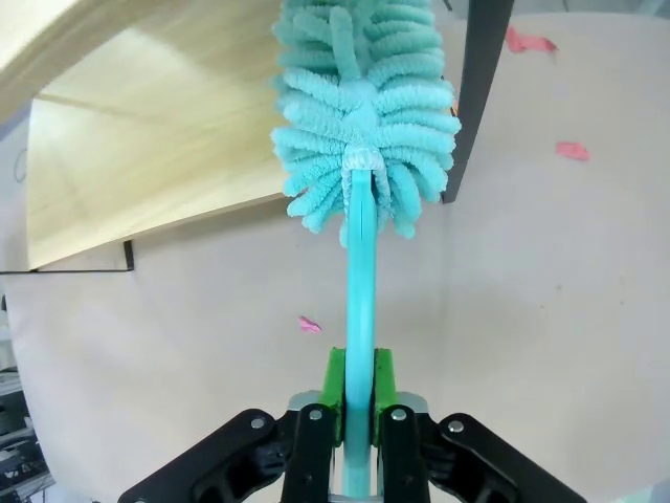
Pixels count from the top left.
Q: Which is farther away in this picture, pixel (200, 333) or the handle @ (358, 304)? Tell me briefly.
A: Pixel (200, 333), by depth.
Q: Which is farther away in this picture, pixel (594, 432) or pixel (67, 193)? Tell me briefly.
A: Pixel (594, 432), by depth.
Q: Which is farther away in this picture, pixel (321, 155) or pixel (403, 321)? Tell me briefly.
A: Pixel (403, 321), by depth.
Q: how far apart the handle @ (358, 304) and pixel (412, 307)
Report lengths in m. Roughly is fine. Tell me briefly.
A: Roughly 0.26 metres in a straight line.
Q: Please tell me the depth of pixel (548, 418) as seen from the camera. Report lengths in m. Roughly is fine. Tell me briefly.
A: 0.33 metres.
